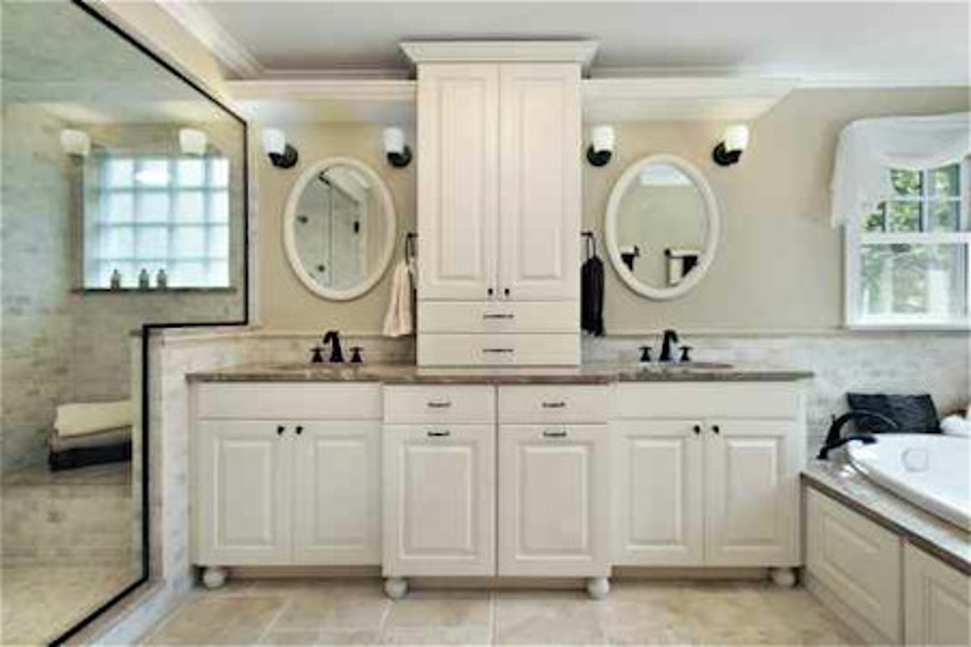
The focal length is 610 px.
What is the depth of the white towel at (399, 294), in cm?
293.4
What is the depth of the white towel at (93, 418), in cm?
210.2
